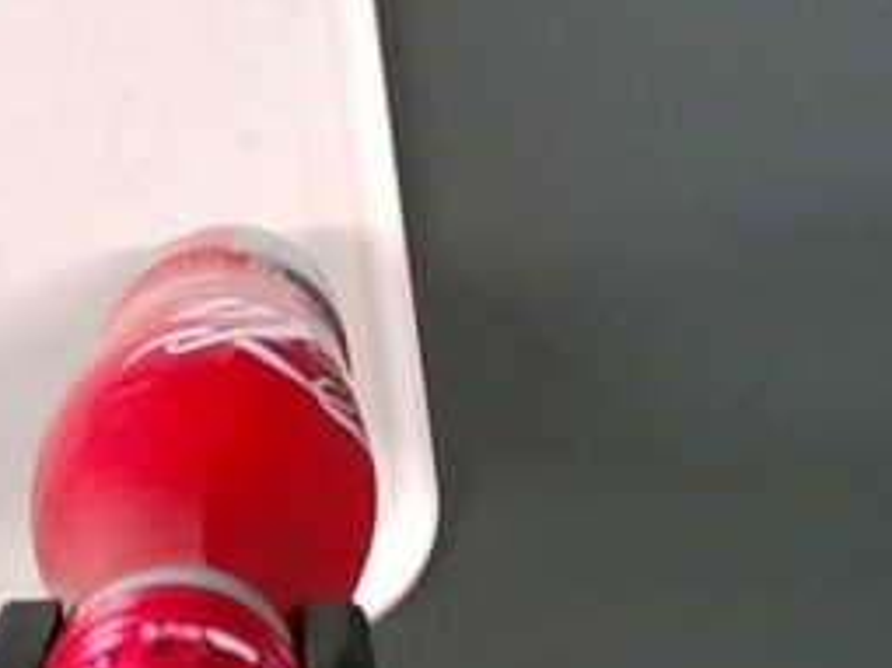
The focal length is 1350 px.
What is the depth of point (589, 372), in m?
0.35
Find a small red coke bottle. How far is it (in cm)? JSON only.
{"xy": [208, 466], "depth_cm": 16.8}
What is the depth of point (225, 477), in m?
0.17
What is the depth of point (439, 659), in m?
0.36
